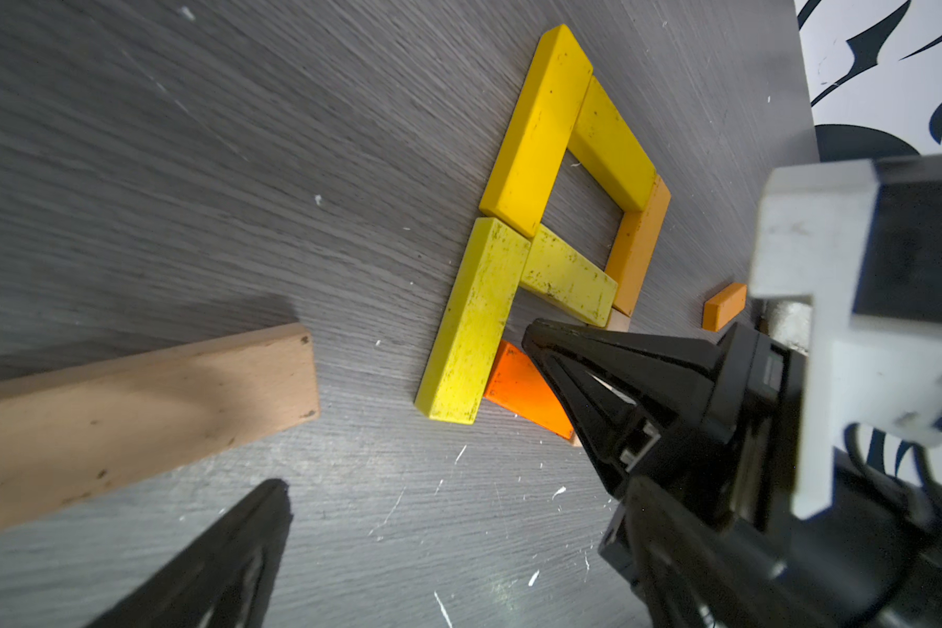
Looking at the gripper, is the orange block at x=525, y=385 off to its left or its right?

I'm going with right.

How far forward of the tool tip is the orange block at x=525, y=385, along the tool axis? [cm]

The orange block at x=525, y=385 is 8.7 centimeters ahead.

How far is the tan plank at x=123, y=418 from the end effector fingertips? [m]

I'd put it at 0.087 meters.

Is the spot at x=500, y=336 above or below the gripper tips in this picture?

In the picture, the spot at x=500, y=336 is above the gripper tips.

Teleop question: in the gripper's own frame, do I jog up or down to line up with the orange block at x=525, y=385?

Go down.

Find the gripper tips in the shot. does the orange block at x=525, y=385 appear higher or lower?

The orange block at x=525, y=385 is higher in the shot.

